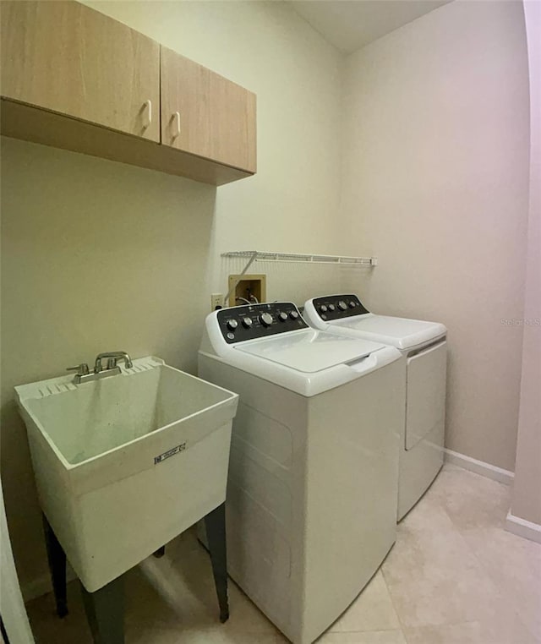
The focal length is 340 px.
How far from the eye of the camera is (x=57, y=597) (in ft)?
3.99

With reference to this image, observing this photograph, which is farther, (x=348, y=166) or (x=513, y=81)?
(x=348, y=166)

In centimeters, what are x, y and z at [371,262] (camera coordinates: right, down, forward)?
(74, -44, 248)

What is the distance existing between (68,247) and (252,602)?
1.54 m

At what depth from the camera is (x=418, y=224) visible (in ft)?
7.31

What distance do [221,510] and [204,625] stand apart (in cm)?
44

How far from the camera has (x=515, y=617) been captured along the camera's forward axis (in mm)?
1229

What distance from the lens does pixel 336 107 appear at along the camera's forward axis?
2510 millimetres

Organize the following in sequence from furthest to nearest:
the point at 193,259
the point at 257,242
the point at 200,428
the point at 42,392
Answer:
the point at 257,242
the point at 193,259
the point at 42,392
the point at 200,428

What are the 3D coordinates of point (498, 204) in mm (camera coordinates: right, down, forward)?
(1290, -663, 1913)

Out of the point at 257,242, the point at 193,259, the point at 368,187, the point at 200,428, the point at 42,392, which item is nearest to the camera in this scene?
the point at 200,428

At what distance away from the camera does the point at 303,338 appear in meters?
1.55

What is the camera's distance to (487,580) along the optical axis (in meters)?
1.38

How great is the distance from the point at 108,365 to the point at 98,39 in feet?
3.59

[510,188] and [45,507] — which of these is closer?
[45,507]

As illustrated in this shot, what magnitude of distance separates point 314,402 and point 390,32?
8.52 feet

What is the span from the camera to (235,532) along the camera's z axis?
52.6 inches

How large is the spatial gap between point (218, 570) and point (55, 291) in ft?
3.87

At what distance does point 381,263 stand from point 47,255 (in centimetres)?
202

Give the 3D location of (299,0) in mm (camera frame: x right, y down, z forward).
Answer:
(174, -1921, 2018)

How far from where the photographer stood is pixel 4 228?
1.16m

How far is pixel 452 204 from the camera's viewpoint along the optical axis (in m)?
2.08
